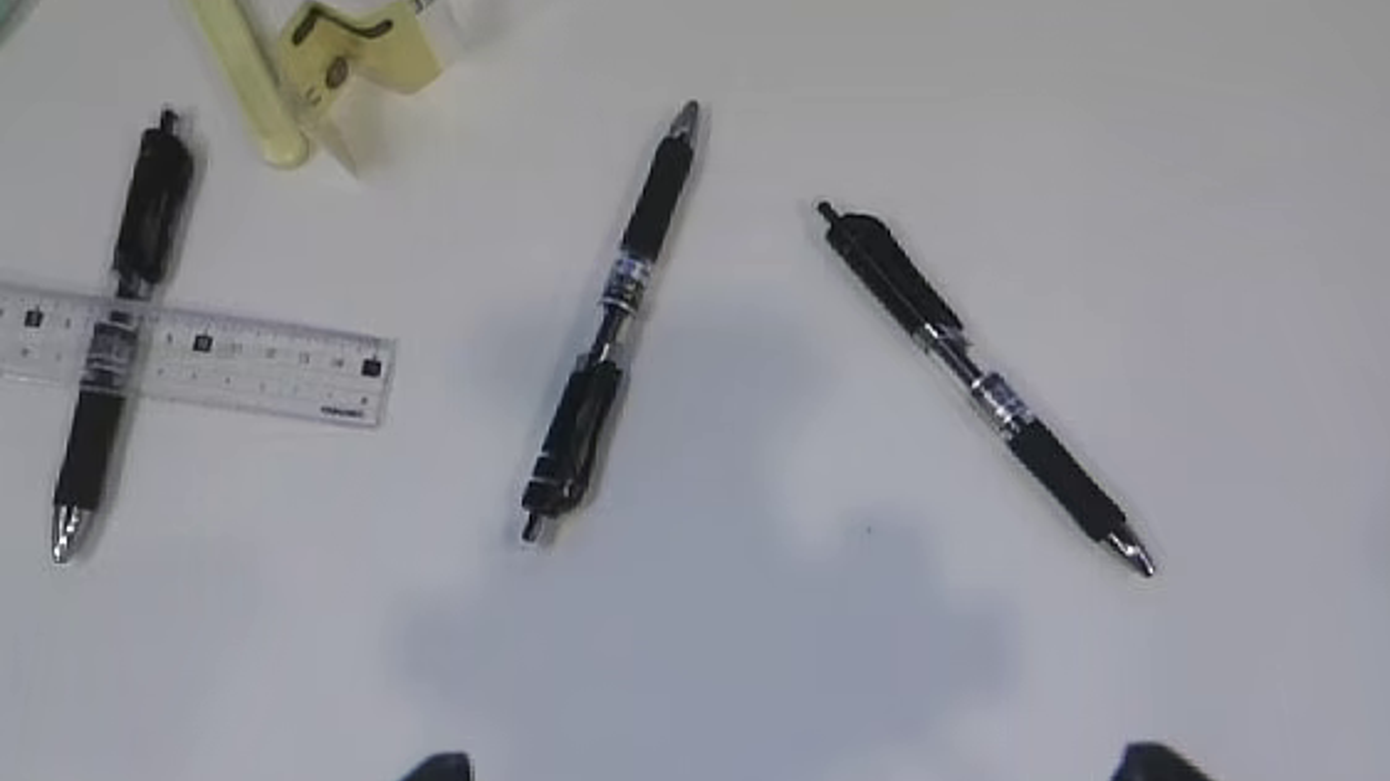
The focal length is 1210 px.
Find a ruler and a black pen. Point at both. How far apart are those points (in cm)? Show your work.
Ruler: at (206, 359), depth ≈ 36.7 cm
Black pen: at (859, 236), depth ≈ 36.3 cm
Difference in the image plane ≈ 19.9 cm
Depth difference = 36.7 − 36.3 = 0.4 cm
Total distance = √(difference in the image plane² + depth difference²) = √(19.9² + 0.4²) = 19.9 cm
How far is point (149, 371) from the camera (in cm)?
36.6
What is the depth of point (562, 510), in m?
0.353
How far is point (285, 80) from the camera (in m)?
0.372
